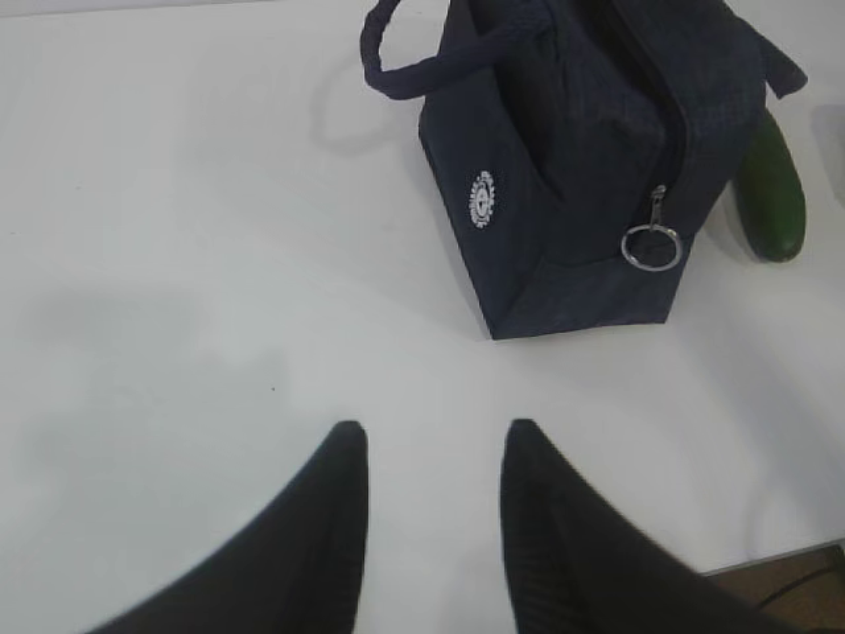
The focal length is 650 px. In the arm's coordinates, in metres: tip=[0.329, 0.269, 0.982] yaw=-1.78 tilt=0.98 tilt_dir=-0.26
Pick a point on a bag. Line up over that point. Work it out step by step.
Bag: pixel (588, 126)
Spot straight below the gripper: below the picture
Gap right in the picture ≈ 0.075 m
Gap up in the picture ≈ 0.182 m
Picture right, in the arm's axes = (cos(yaw), sin(yaw)) = (cos(-1.78), sin(-1.78)) = (-0.208, -0.978)
Picture up, in the arm's axes = (-sin(yaw), cos(yaw)) = (0.978, -0.208)
Move = gap right × picture right + gap up × picture up = 0.075 × (-0.208, -0.978) + 0.182 × (0.978, -0.208) = (0.162, -0.111) m
New position = tip + move = (0.329, 0.269) + (0.162, -0.111) = (0.491, 0.158) m
Distance to move = √(0.162² + (-0.111)²) = 0.196 m
Lined up to begin with (within 0.02 m)? 0.196 ≥ 0.02, so no
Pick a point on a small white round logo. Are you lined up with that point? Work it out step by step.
Small white round logo: pixel (482, 197)
Spot straight below the gripper: below the picture
Gap right in the picture ≈ 0.046 m
Gap up in the picture ≈ 0.227 m
Picture right, in the arm's axes = (cos(yaw), sin(yaw)) = (cos(-1.78), sin(-1.78)) = (-0.208, -0.978)
Picture up, in the arm's axes = (-sin(yaw), cos(yaw)) = (0.978, -0.208)
Move = gap right × picture right + gap up × picture up = 0.046 × (-0.208, -0.978) + 0.227 × (0.978, -0.208) = (0.212, -0.092) m
New position = tip + move = (0.329, 0.269) + (0.212, -0.092) = (0.541, 0.177) m
Distance to move = √(0.212² + (-0.092)²) = 0.231 m
Lined up (within 0.02 m)? 0.231 ≥ 0.02, so no
